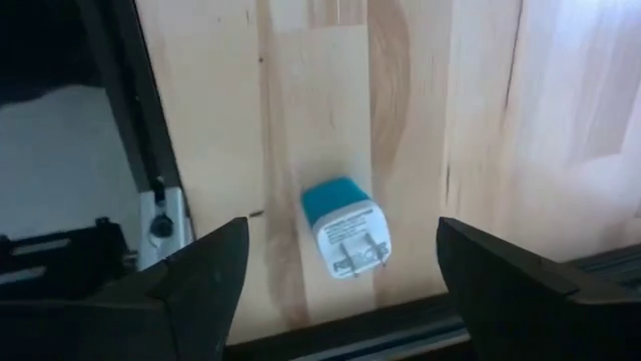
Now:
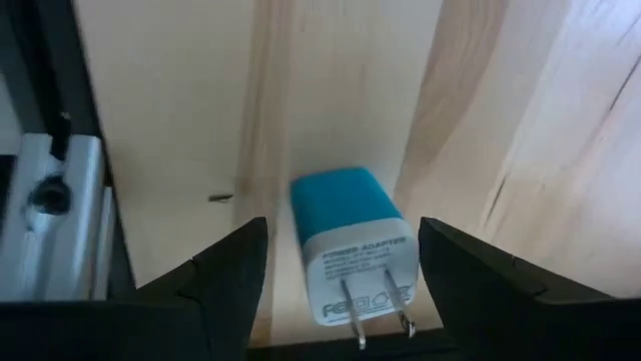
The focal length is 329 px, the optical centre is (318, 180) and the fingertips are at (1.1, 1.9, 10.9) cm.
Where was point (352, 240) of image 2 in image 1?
[340, 216]
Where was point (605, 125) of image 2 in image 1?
[507, 116]
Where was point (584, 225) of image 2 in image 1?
[525, 188]
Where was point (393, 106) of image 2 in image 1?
[355, 134]
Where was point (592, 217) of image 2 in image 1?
[528, 181]
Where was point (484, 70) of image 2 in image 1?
[408, 99]
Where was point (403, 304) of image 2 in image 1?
[384, 256]
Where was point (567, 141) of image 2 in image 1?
[484, 132]
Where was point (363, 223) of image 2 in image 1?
[345, 206]
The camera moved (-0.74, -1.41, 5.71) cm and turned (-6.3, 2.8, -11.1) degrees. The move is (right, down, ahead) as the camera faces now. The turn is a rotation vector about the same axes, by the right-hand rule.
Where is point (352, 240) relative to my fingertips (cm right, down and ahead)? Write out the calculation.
In image 1: (340, 216)
Lens distortion: small
Without the rotation = (340, 216) rotated by (6.3, -2.8, 11.1) degrees = (320, 182)
Shift in y = 182 - 240 = -58 px
Pixels from centre = 182 - 180 = 2 px
Depth = (focal length * move down - pixels from centre * move ahead) / shift = (329 * (-1.41) - 2 * 5.71) / (-58) = (-463.89 - 11.42) / (-58) = -475.31 / (-58) = 8.2 cm
Right of the camera = (x - centre x) * depth / focal length = (352 - 318) * 8.2 / 329 = 0.8 cm
Down from the camera = (y - centre y) * depth / focal length = (240 - 180) * 8.2 / 329 = 1.5 cm
Offset = (right, down, depth) - fingertips = (0.8, 1.5, 8.2) - (1.1, 1.9, 10.9) = (-0.3, -0.4, -2.7) cm
Between the fingers? maybe
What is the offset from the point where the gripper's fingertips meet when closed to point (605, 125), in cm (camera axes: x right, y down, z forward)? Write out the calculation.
In image 1: (507, 116)
Lens distortion: small
Without the rotation = (507, 116) rotated by (6.3, -2.8, 11.1) degrees = (502, 116)
Shift in x = 502 - 605 = -103 px
Pixels from centre = 502 - 318 = 184 px
Depth = (focal length * move right - pixels from centre * move ahead) / shift = (329 * (-0.74) - 184 * 5.71) / (-103) = (-243.46 - 1050.64) / (-103) = -1294.1 / (-103) = 12.6 cm
Right of the camera: about 11.2 cm
Down from the camera: about -2.1 cm
Offset = (right, down, depth) - fingertips = (11.2, -2.1, 12.6) - (1.1, 1.9, 10.9) = (10.1, -4.0, 1.7) cm
Between the fingers? no
